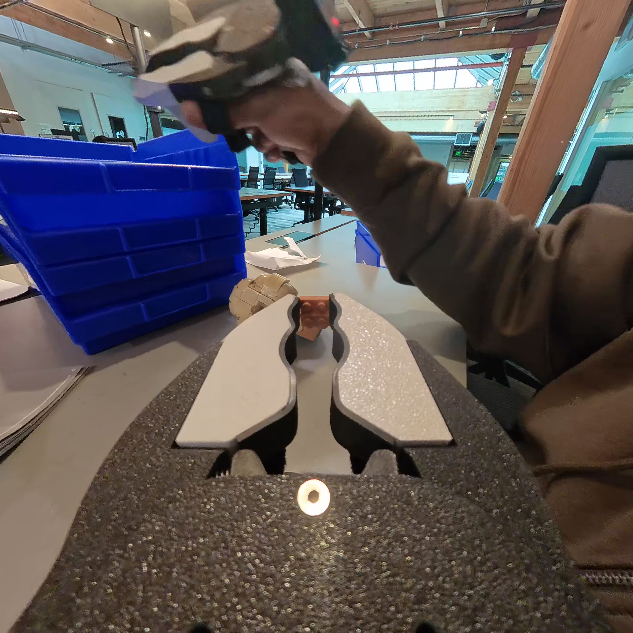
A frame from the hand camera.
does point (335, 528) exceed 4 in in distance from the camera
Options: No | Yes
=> No
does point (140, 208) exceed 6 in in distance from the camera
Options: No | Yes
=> Yes
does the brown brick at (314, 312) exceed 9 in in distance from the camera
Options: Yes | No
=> No
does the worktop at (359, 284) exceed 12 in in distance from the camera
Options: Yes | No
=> Yes
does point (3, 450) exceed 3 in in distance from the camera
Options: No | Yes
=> Yes
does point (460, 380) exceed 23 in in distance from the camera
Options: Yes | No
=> No
